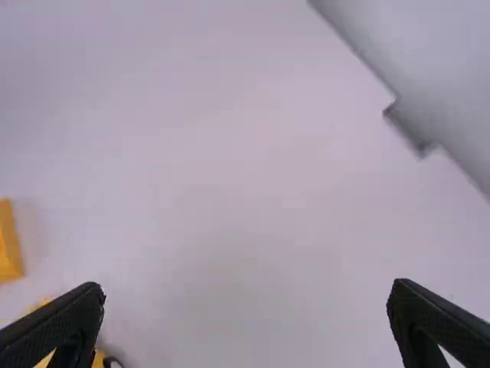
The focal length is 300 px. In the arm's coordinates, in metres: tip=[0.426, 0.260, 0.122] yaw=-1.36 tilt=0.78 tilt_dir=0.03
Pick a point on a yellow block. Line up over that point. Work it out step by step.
Yellow block: at (11, 260)
Spot straight below the gripper: (215, 290)
Gap right in the image ≈ -0.149 m
Gap up in the image ≈ 0.022 m
Image right, in the arm's axes = (cos(yaw), sin(yaw)) = (cos(-1.36), sin(-1.36)) = (0.209, -0.978)
Image up, in the arm's axes = (-sin(yaw), cos(yaw)) = (0.978, 0.209)
Move = gap right × image right + gap up × image up = -0.149 × (0.209, -0.978) + 0.022 × (0.978, 0.209) = (-0.010, 0.150) m
Target = tip + move = (0.426, 0.260) + (-0.010, 0.150) = (0.416, 0.410) m
Distance to move = √((-0.010)² + 0.150²) = 0.150 m
Already lined up (within 0.02 m)? 0.150 ≥ 0.02, so no
